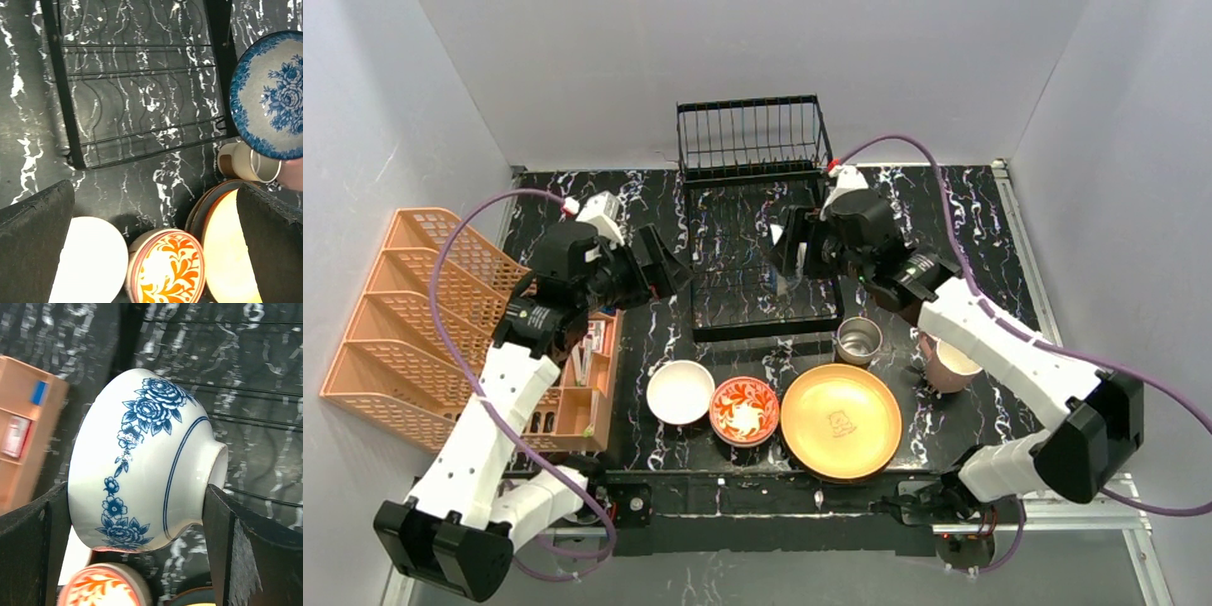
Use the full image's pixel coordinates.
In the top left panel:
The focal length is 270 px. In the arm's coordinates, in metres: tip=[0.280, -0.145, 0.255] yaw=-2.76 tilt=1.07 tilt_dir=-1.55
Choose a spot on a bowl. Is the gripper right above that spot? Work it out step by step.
Bowl: at (288, 95)
Going straight down, the gripper lands at: (55, 179)
Gap right in the image ≈ 0.171 m
Gap up in the image ≈ 0.086 m
Image right, in the arm's axes = (cos(yaw), sin(yaw)) = (cos(-2.76), sin(-2.76)) = (-0.928, -0.372)
Image up, in the arm's axes = (-sin(yaw), cos(yaw)) = (0.372, -0.928)
Move = gap right × image right + gap up × image up = 0.171 × (-0.928, -0.372) + 0.086 × (0.372, -0.928) = (-0.127, -0.143) m
Goal = tip + move = (0.280, -0.145) + (-0.127, -0.143) = (0.153, -0.288) m
Distance to move = √((-0.127)² + (-0.143)²) = 0.191 m
Lined up (within 0.02 m)? 0.191 ≥ 0.02, so no
